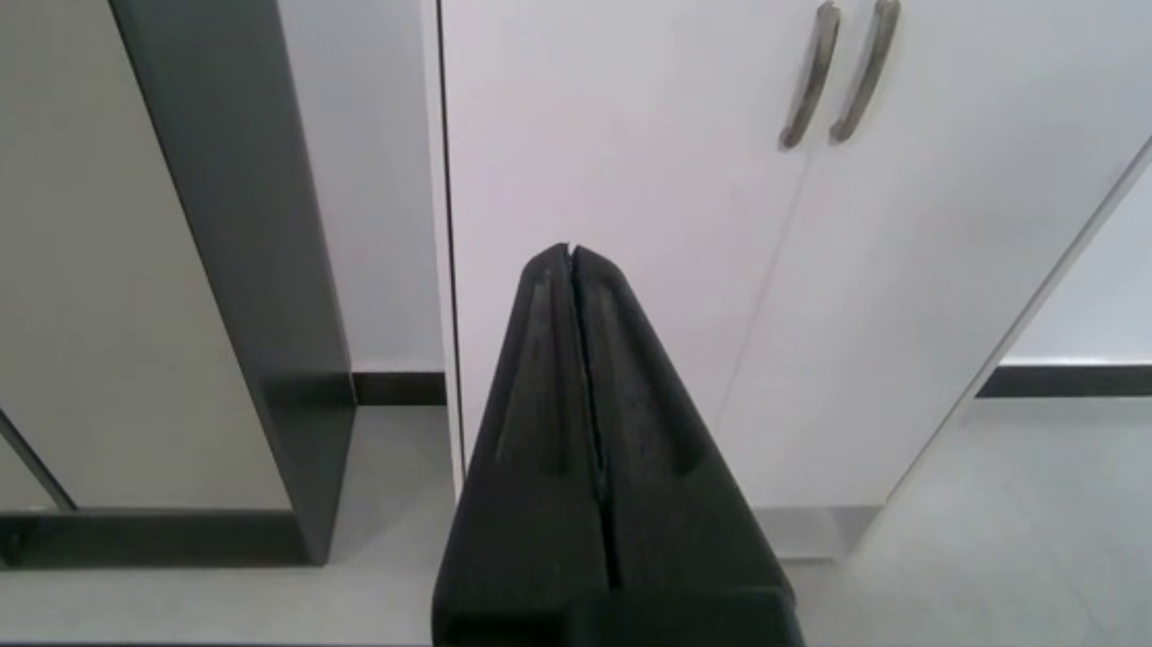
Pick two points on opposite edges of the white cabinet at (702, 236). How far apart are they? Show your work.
True size ≈ 47.3 cm
Endpoints: (454, 236), (1076, 236)
Size in pixels = 1076 − 454 = 622 px
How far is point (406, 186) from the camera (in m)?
0.807
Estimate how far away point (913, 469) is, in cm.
73.5
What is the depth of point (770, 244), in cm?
51.5
